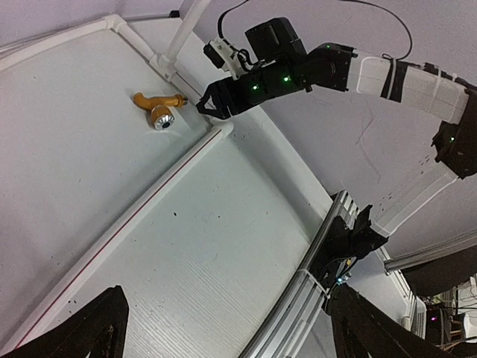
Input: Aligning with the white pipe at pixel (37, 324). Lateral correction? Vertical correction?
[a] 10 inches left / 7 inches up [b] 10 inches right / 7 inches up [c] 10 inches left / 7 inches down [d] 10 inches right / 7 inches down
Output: c
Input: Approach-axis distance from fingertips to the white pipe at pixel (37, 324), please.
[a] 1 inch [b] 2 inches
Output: b
